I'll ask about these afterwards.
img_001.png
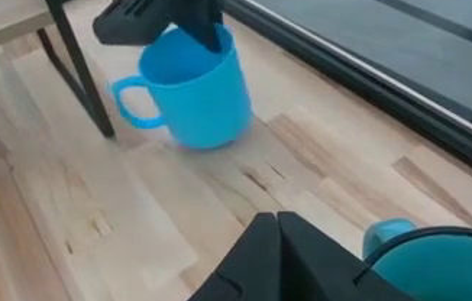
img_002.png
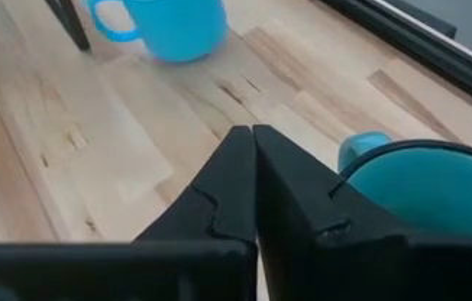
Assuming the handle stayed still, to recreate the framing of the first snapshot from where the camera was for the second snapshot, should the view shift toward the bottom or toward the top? Toward the top.
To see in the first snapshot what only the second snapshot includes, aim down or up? Down.
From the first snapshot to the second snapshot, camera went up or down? Down.
